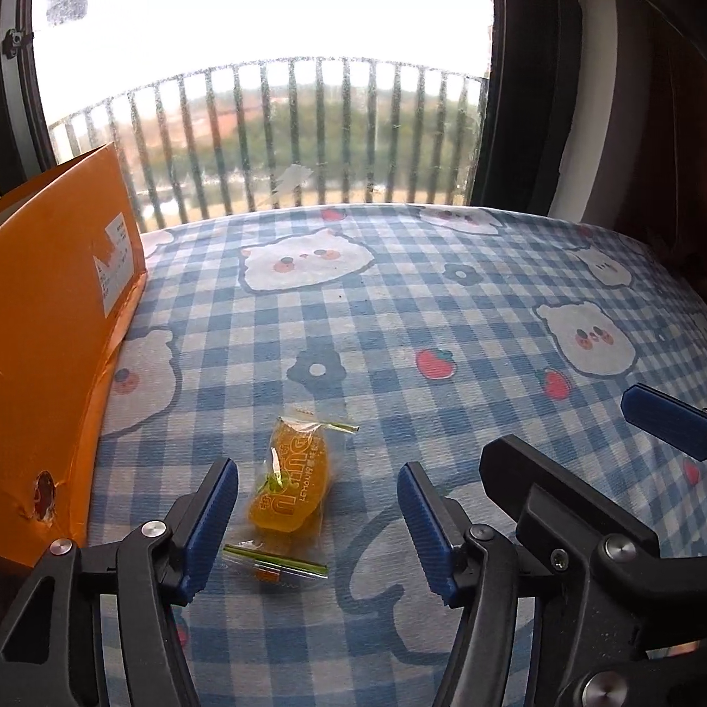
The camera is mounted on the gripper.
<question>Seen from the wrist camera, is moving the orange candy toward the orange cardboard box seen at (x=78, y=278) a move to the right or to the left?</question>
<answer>left</answer>
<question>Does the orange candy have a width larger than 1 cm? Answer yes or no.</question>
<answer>yes</answer>
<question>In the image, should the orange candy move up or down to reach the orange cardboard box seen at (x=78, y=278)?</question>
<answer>up</answer>
